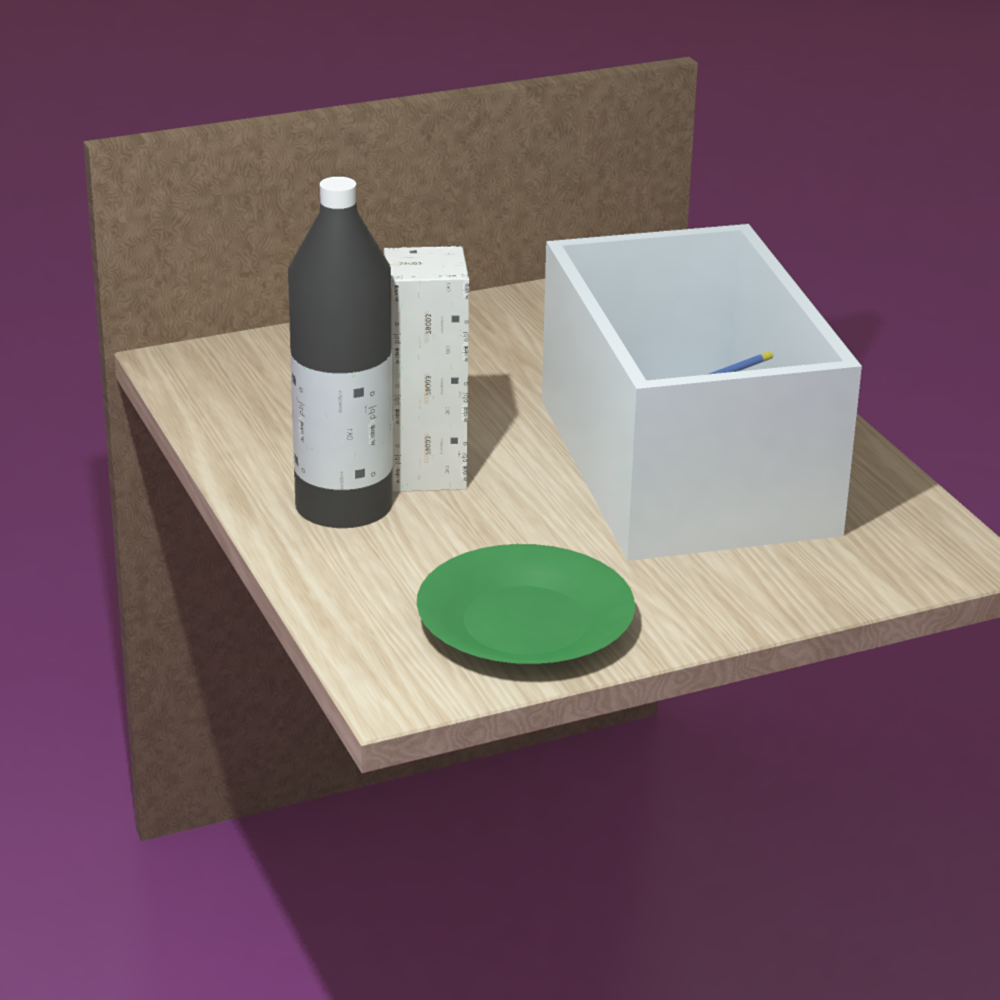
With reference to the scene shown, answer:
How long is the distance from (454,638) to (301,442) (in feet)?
0.851

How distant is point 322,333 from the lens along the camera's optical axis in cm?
202.6

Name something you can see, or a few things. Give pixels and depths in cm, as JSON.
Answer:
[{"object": "plate", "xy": [525, 603], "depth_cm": 201.6}]

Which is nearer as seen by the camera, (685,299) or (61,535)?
(685,299)

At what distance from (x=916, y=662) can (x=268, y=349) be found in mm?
1060

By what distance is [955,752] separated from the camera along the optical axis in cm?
289.2

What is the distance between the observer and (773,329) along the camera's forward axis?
2215 mm

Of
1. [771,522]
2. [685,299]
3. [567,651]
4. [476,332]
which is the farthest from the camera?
[476,332]

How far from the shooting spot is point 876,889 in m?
2.670

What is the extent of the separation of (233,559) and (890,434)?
1.679 meters

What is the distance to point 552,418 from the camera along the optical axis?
7.541 feet

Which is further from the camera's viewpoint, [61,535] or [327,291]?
[61,535]

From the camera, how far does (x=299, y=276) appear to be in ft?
6.617

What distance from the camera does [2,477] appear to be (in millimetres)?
3418

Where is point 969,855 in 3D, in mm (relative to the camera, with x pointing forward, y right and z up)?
(2724, 535, -405)

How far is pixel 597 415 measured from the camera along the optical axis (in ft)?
6.993

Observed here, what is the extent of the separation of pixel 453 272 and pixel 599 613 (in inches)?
13.01

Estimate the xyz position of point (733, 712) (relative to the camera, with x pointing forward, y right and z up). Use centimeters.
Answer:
(295.5, 28.9, -26.3)
